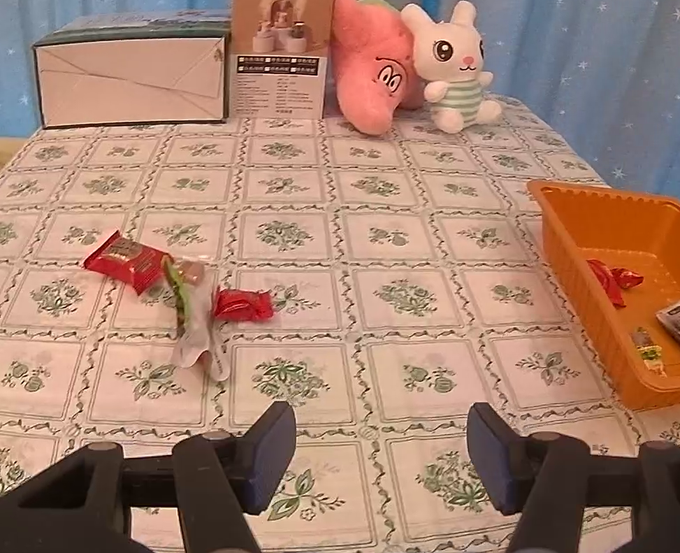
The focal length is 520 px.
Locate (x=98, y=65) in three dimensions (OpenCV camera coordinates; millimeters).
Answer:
(-322, -276, 596)

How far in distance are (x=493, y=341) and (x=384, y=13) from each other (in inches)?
19.69

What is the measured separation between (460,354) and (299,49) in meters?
0.462

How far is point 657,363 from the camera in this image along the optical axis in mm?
376

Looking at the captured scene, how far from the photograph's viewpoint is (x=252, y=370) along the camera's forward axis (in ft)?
1.196

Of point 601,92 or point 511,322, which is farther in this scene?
point 601,92

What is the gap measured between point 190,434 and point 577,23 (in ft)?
3.091

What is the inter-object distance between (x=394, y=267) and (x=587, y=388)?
19.9 centimetres

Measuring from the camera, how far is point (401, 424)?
340 mm

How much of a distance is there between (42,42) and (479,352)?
65.2 cm

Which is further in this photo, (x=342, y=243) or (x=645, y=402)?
(x=342, y=243)

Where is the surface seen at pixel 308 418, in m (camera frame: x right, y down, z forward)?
(-0.022, 0.094, 0.339)

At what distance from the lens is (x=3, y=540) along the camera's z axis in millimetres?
56

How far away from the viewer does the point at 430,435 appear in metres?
0.334

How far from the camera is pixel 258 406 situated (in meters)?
0.341

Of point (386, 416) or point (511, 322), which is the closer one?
point (386, 416)

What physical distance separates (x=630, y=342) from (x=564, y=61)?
2.488 feet

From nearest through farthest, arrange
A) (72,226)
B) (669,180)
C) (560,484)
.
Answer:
1. (560,484)
2. (72,226)
3. (669,180)

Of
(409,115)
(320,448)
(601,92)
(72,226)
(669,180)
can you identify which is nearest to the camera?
(320,448)

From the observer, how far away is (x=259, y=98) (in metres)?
0.680

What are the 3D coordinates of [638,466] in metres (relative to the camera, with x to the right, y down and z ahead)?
(0.055, 0.035, 0.081)

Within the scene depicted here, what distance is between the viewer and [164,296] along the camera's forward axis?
16.31 inches

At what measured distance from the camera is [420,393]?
1.186ft
